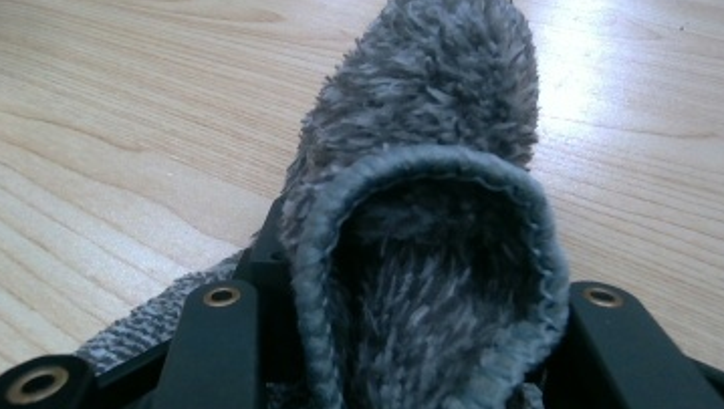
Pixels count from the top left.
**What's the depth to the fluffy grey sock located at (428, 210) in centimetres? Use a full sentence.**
As far as I can tell, the fluffy grey sock located at (428, 210) is 7.3 cm from the camera.

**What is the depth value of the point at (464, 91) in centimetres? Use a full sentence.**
From the lens, the point at (464, 91) is about 7.4 cm away.

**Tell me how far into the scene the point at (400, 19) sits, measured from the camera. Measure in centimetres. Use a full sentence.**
The picture puts the point at (400, 19) at a depth of 8.0 cm.

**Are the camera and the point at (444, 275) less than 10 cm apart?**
Yes.

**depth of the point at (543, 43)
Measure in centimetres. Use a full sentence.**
Measured from the camera, the point at (543, 43) is 19.5 cm away.

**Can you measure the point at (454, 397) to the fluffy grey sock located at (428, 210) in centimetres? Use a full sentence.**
A straight line from the point at (454, 397) to the fluffy grey sock located at (428, 210) would be 3.0 cm long.

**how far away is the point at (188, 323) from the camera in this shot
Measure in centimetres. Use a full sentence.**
The z-distance from the camera to the point at (188, 323) is 6.4 cm.

